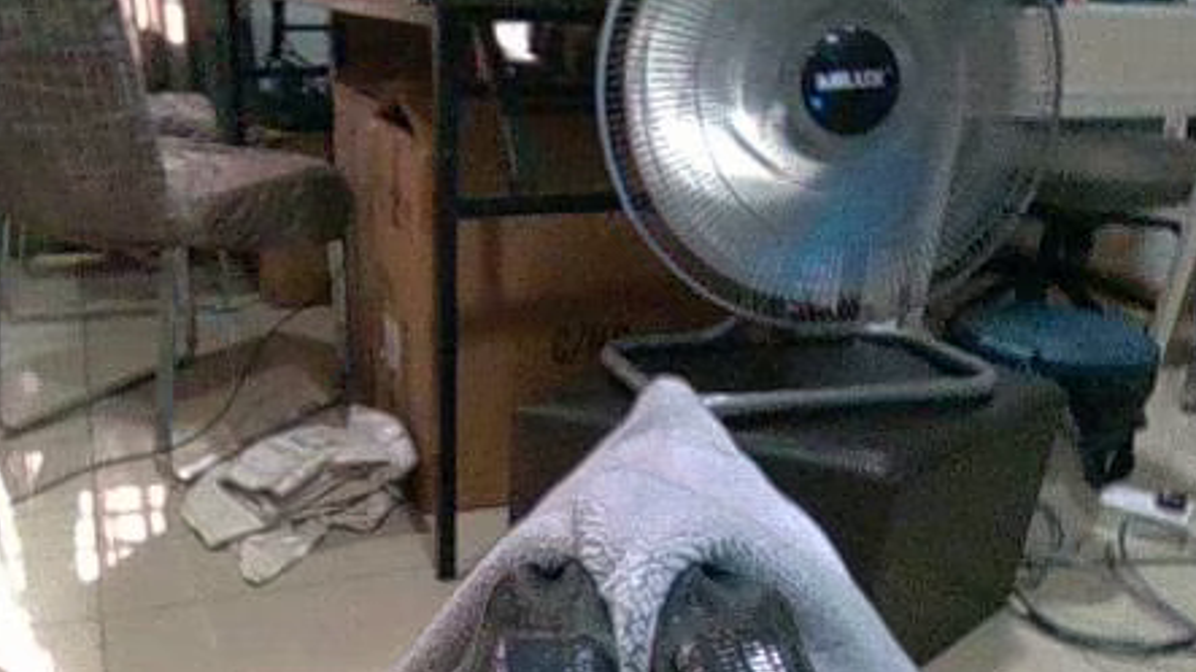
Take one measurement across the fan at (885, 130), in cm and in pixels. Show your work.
True size ≈ 42.3 cm
Edges: (603, 130), (1054, 130)
Size in the image = 1054 - 603 = 451 px
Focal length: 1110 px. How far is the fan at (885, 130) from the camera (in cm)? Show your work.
Distance from the camera = focal length · true size / size in the image = 1110 · 42.3 / 451 = 104.1 cm
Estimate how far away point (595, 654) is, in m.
0.076
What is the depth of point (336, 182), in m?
1.608
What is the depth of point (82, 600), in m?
1.253
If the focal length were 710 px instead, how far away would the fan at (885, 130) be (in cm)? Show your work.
Distance from the camera = focal length · true size / size in the image = 710 · 42.3 / 451 = 66.6 cm
